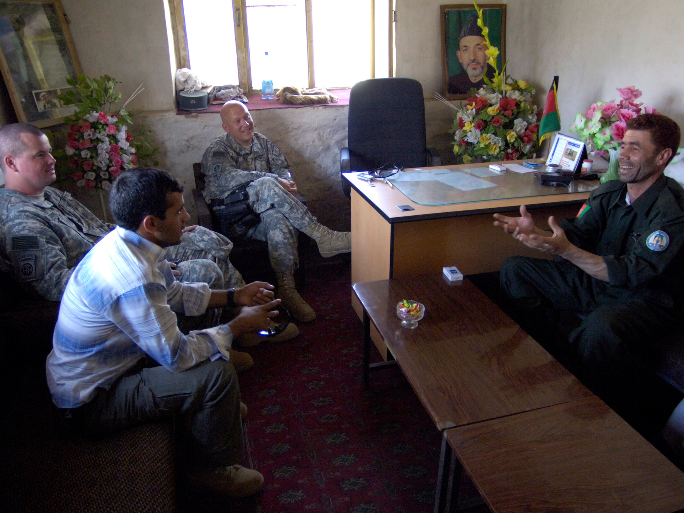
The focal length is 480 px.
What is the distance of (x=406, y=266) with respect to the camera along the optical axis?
2117 mm

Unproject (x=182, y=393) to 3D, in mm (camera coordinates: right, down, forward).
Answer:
(-461, 395, 1390)

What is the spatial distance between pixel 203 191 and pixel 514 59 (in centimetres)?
247

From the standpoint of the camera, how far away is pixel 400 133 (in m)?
3.21

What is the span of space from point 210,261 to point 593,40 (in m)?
2.53

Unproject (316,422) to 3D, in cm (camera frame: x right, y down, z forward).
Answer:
(-10, 66, 192)

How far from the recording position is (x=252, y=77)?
3.61m

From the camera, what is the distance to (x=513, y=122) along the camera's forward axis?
318 cm

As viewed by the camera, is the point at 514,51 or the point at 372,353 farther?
the point at 514,51

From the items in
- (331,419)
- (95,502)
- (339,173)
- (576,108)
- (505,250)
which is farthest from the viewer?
(339,173)

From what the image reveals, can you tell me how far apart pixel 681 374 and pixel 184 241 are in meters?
2.15

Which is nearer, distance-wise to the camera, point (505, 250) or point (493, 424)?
point (493, 424)

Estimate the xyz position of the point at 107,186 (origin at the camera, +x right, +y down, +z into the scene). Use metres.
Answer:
(-1.33, -0.40, 2.72)

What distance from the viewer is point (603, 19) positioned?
2.75 metres

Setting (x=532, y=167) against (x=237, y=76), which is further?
(x=237, y=76)

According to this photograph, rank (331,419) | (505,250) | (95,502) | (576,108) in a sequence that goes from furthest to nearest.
(576,108) → (505,250) → (331,419) → (95,502)

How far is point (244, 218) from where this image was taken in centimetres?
272

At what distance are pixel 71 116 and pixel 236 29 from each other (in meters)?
1.32

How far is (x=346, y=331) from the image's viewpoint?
2.54 metres

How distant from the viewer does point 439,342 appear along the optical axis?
153 cm

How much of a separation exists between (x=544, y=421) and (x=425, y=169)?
1.68 m

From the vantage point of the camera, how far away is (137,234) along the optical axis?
1333 millimetres

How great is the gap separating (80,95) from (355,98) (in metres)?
1.61
